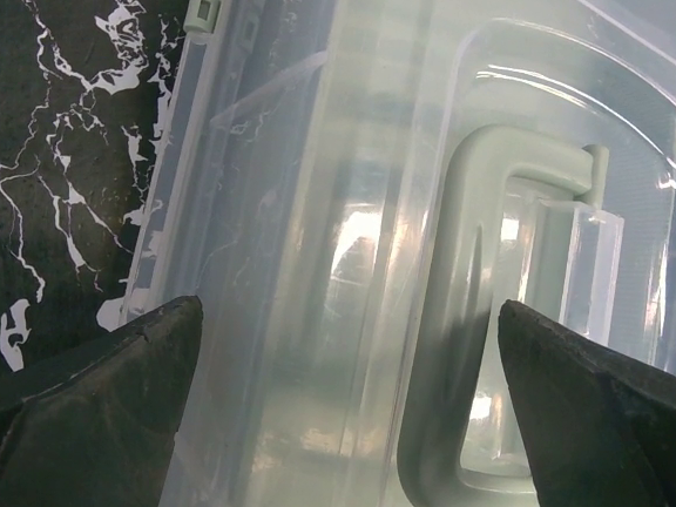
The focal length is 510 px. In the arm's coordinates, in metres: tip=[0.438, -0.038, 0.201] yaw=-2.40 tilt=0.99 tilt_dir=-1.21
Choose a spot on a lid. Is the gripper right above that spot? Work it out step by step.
Lid: at (421, 217)
Going straight down, the gripper lands at: (347, 309)
Error right in the image ≈ 0.010 m
Error up in the image ≈ 0.026 m
Image right, in the arm's axes = (cos(yaw), sin(yaw)) = (cos(-2.40), sin(-2.40)) = (-0.737, -0.675)
Image up, in the arm's axes = (-sin(yaw), cos(yaw)) = (0.675, -0.737)
Move = error right · image right + error up · image up = 0.010 · (-0.737, -0.675) + 0.026 · (0.675, -0.737) = (0.010, -0.026) m
New position = tip + move = (0.438, -0.038) + (0.010, -0.026) = (0.448, -0.064) m
Length of the move = √(0.010² + (-0.026)²) = 0.028 m
Lined up (within 0.02 m)? 0.028 ≥ 0.02, so no
